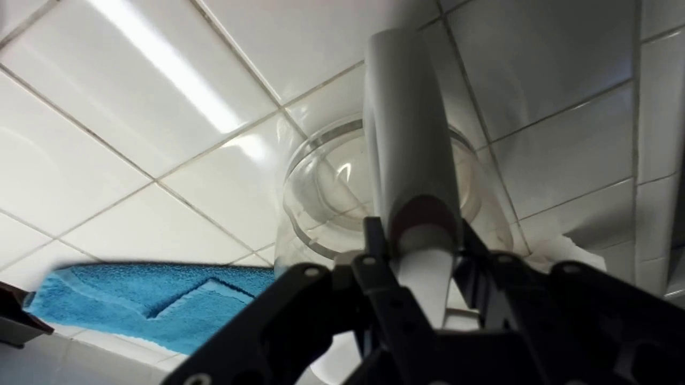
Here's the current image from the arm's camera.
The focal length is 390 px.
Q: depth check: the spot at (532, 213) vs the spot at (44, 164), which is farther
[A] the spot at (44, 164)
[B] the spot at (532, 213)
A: [B]
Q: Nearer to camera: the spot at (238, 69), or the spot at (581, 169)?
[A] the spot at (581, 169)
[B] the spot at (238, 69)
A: [B]
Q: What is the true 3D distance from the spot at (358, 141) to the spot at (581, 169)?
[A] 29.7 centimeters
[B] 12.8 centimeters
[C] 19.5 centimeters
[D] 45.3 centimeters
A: [C]
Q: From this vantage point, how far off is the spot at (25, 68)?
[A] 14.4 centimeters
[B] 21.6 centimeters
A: [B]
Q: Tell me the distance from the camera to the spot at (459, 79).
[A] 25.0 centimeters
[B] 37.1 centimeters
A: [A]
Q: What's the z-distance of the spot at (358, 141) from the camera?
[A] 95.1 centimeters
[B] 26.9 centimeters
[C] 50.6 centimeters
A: [B]
